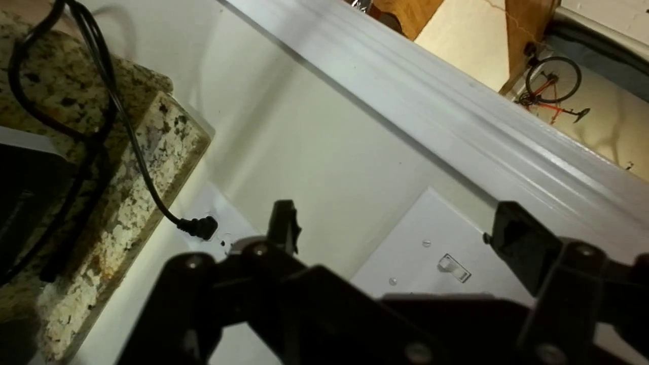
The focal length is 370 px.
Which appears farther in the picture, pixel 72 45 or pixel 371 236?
pixel 72 45

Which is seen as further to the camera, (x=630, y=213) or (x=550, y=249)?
(x=630, y=213)

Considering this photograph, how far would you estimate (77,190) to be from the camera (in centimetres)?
47.2

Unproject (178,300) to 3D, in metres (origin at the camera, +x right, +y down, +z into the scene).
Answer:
(-0.037, 0.029, 0.092)

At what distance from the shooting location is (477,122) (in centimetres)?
30.5

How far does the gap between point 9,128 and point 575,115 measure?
1843 millimetres

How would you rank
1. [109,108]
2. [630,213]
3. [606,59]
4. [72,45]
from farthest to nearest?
[606,59], [109,108], [72,45], [630,213]

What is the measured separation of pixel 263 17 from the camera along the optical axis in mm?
424

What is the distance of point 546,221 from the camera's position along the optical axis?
0.27m

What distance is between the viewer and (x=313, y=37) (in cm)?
38.9

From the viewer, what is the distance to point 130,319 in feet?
1.59

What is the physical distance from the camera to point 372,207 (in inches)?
13.71

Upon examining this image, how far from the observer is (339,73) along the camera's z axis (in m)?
0.37

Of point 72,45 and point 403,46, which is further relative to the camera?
point 72,45

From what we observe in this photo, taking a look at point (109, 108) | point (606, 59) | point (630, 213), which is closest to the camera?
point (630, 213)

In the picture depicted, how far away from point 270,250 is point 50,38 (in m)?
0.39

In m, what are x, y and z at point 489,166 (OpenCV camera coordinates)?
(0.129, -0.014, 0.296)

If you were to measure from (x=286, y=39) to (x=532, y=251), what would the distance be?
347 mm

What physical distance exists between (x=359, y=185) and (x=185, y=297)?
274mm

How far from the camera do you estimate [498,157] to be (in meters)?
0.29

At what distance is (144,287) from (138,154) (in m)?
0.19

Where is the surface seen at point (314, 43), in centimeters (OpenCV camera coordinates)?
(-1.3, -14.6, 38.8)

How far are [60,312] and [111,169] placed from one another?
0.22 metres
